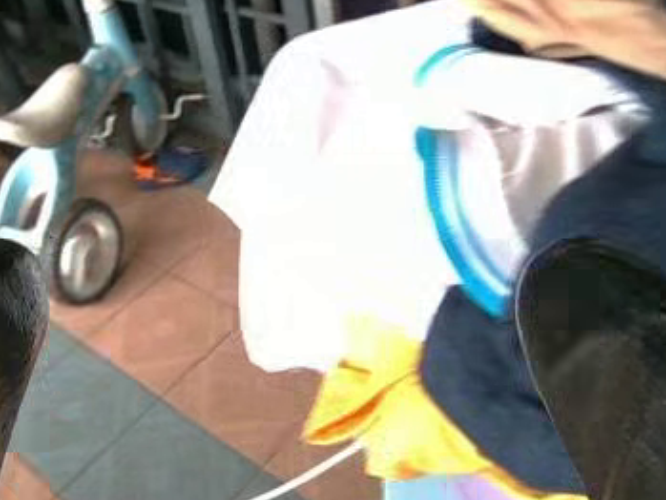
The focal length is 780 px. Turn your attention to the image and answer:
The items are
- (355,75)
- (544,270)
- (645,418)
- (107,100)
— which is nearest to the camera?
(645,418)

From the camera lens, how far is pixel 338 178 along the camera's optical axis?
1.228ft

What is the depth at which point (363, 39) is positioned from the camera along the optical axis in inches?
18.51

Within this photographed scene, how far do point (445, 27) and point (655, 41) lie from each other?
13.0 centimetres

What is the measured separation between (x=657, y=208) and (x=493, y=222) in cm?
5.3

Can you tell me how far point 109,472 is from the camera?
3.297 feet

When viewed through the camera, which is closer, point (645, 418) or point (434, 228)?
point (645, 418)

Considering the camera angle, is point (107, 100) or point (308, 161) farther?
point (107, 100)

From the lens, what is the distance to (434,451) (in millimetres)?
305

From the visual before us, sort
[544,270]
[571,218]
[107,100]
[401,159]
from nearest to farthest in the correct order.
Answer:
[544,270], [571,218], [401,159], [107,100]

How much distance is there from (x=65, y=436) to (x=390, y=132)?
842mm

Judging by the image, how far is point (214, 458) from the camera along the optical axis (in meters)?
1.01

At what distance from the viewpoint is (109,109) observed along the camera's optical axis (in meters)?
1.35

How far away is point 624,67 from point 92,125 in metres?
1.11

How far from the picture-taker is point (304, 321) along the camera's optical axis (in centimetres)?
38.4

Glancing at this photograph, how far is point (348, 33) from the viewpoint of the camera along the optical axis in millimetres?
483

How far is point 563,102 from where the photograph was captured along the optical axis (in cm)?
32.5

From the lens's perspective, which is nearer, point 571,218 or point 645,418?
point 645,418

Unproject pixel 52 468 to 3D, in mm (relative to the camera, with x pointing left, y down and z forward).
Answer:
(373, 291, 1013)

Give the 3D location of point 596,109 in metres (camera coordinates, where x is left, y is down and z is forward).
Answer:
(-0.103, -0.055, 0.322)

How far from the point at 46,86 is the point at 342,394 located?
3.422ft

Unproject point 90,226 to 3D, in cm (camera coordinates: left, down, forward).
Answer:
(37.0, -3.7, 116.6)

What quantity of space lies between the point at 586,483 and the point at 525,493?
22.3 cm
